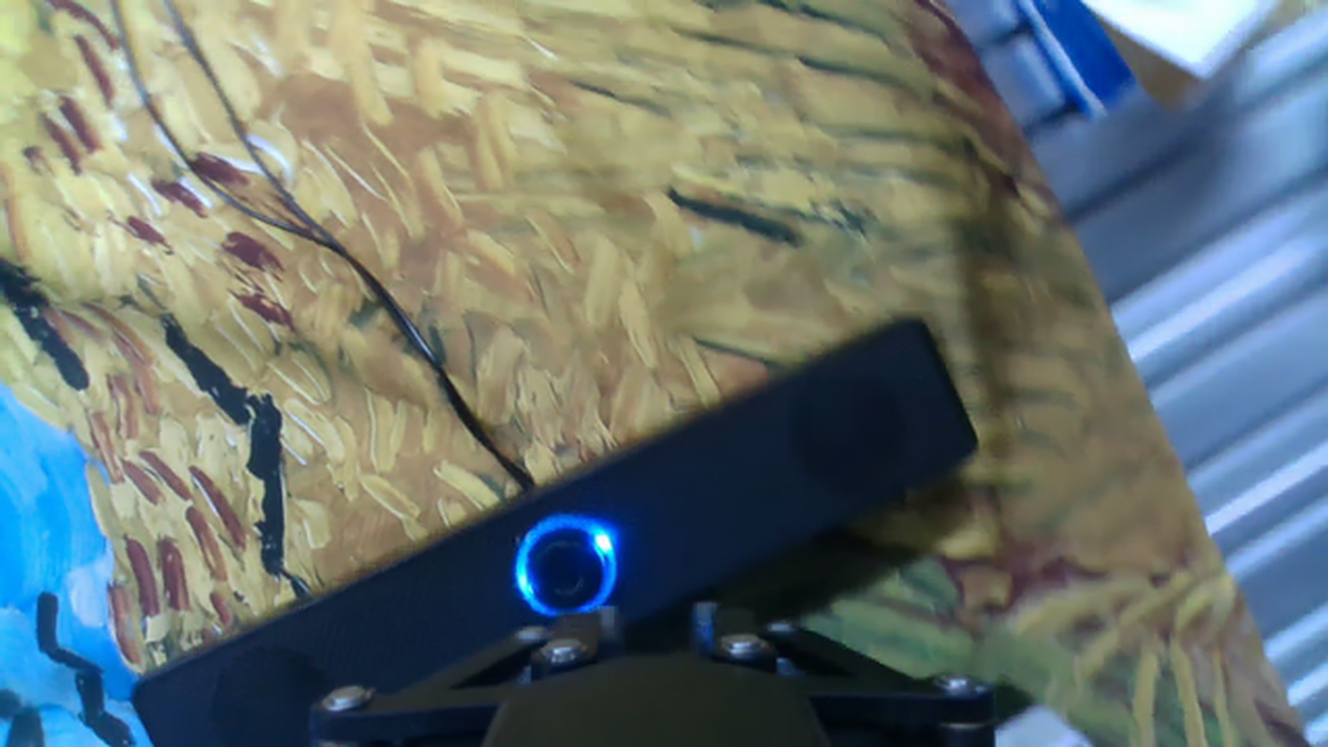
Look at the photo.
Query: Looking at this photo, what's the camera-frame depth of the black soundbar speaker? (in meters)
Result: 0.340
